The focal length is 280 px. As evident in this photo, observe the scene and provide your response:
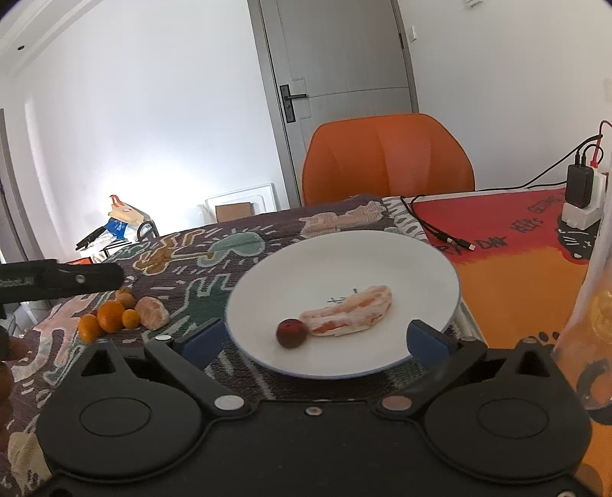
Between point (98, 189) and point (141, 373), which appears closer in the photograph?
point (141, 373)

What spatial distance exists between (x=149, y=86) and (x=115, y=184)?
2.559ft

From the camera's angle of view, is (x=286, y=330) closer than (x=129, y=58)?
Yes

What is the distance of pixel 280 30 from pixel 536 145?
1500mm

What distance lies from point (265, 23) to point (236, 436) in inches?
74.78

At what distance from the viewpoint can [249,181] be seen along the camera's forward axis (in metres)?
1.76

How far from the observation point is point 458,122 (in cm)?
109.8

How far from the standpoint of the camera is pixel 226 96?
1506 mm

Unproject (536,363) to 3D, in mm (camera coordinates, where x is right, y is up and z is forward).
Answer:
(67, -33, 61)

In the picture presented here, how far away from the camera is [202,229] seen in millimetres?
585

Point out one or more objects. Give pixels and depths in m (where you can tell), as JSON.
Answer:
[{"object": "charger", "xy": [581, 187]}, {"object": "dark red fruit", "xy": [292, 333], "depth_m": 0.229}, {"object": "white plate", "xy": [421, 264], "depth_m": 0.270}, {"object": "clear bottle", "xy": [597, 306]}, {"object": "red-orange mat", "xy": [516, 260], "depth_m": 0.296}, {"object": "orange chair", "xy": [386, 157], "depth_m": 0.778}]

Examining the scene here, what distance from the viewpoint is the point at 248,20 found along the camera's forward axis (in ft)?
4.18

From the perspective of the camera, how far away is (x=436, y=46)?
102.1cm

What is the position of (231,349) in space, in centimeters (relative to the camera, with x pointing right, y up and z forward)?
(-7.6, -9.0, 24.6)

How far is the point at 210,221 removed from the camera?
1741 mm

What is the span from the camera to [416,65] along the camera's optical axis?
1340mm

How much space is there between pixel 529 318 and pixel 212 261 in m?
0.43

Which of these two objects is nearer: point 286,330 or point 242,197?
point 286,330
